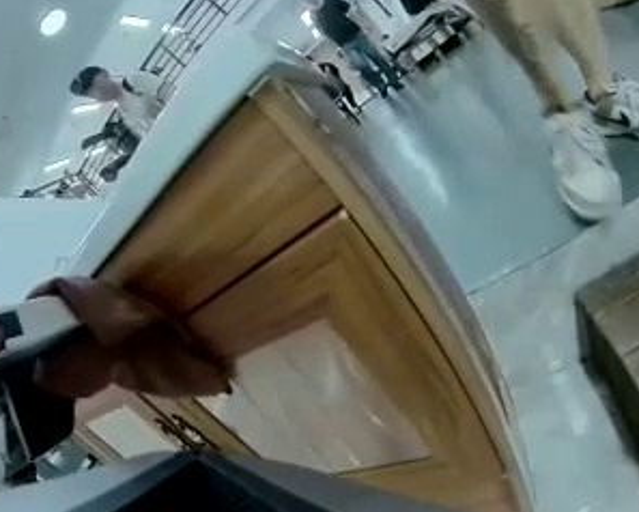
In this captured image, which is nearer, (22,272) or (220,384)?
(220,384)

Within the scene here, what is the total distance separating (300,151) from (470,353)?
16.0 centimetres

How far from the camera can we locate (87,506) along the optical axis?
1.87 inches

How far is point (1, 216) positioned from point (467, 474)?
4806 millimetres

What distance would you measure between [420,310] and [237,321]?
0.114m

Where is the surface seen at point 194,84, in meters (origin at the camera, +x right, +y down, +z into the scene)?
(-0.053, -0.082, 0.138)

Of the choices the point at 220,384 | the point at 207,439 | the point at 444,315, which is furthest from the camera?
the point at 207,439

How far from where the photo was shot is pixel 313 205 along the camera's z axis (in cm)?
16.9

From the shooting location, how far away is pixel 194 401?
0.269 meters

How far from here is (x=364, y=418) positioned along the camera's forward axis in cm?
24.6

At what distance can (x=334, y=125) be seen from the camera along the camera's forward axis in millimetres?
178

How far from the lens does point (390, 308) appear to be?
192mm

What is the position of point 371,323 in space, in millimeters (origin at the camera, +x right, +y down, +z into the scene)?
(32, 40, 199)

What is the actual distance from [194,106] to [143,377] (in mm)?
181

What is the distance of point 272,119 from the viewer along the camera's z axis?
14.9cm

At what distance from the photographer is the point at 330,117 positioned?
18.2cm

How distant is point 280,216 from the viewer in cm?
17.2

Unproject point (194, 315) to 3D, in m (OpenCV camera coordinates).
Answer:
(-0.086, 0.041, 0.212)

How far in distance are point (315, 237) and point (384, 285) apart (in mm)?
46

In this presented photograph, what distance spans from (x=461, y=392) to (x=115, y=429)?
1.338 ft

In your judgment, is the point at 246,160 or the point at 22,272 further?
the point at 22,272

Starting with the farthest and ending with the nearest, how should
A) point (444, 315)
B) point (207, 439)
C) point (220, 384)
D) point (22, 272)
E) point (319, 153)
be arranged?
point (22, 272) → point (207, 439) → point (220, 384) → point (444, 315) → point (319, 153)
